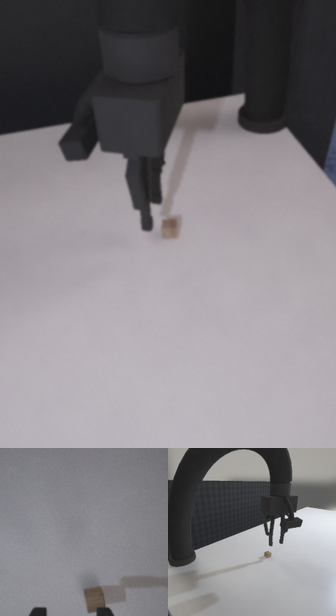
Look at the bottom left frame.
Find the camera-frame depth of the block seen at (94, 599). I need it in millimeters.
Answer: 139
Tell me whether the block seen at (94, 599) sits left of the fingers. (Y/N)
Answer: N
